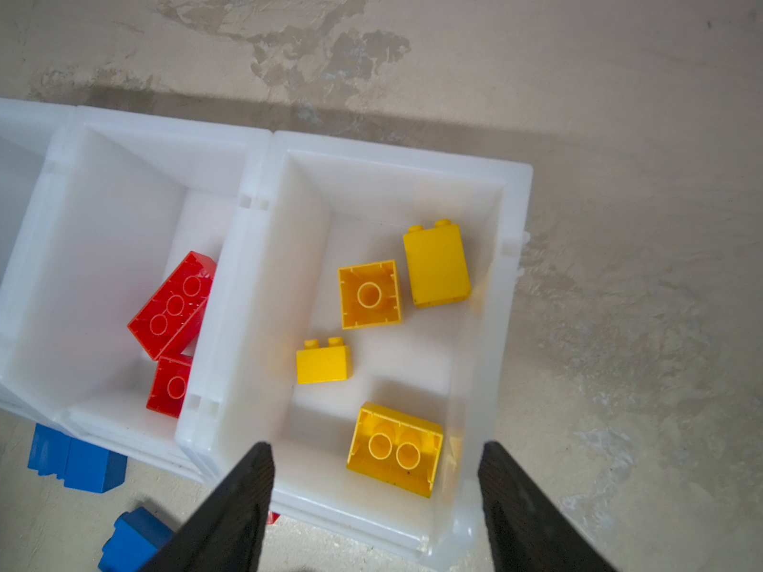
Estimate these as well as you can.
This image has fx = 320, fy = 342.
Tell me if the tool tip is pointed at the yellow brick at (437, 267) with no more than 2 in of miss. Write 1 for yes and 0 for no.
1
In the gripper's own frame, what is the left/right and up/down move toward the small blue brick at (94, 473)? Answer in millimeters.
Left 190 mm; down 119 mm.
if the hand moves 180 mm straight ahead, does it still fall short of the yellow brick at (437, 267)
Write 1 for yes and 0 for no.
0
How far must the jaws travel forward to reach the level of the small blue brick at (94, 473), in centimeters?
Approx. 8.0 cm.
